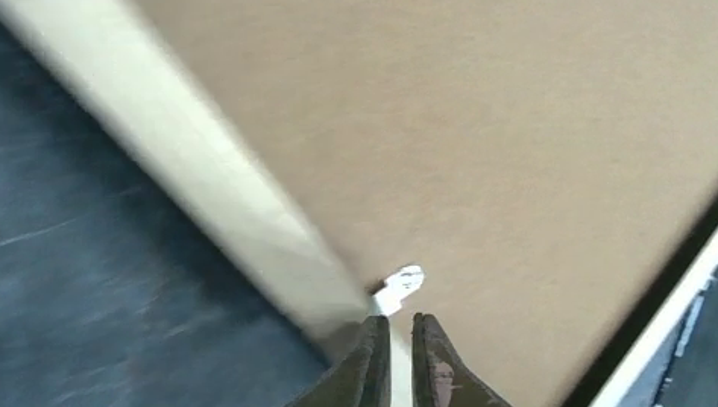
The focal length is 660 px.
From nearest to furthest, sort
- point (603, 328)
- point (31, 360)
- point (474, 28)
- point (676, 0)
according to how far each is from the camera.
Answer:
point (31, 360) < point (474, 28) < point (676, 0) < point (603, 328)

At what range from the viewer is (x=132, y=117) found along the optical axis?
0.11 meters

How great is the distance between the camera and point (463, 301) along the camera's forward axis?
18.0cm

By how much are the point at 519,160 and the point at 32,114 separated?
0.12 metres

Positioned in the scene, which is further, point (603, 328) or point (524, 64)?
point (603, 328)

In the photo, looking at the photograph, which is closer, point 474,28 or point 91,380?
point 91,380

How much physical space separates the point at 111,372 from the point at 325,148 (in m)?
0.07

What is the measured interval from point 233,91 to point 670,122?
0.530 ft

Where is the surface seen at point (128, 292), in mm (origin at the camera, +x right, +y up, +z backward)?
(-47, -18, -136)

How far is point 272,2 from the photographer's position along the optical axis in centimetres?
12.8

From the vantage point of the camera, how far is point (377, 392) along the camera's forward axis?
99mm

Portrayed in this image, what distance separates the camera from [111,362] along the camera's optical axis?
137 millimetres

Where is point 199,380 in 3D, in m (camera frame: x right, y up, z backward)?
(-0.036, -0.040, -0.150)

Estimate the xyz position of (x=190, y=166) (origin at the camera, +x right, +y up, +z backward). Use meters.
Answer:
(-0.029, 0.006, -0.116)

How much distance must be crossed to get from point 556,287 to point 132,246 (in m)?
0.13

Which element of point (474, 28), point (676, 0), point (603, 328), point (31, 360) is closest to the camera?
point (31, 360)

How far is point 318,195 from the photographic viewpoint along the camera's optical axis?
0.14m

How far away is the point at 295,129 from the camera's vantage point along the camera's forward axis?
137 mm

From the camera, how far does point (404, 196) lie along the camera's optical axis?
159mm

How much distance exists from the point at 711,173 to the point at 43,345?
0.23 meters

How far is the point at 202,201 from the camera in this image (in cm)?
11.9

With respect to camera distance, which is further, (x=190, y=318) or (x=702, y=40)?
(x=702, y=40)

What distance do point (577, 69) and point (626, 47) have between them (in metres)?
0.02
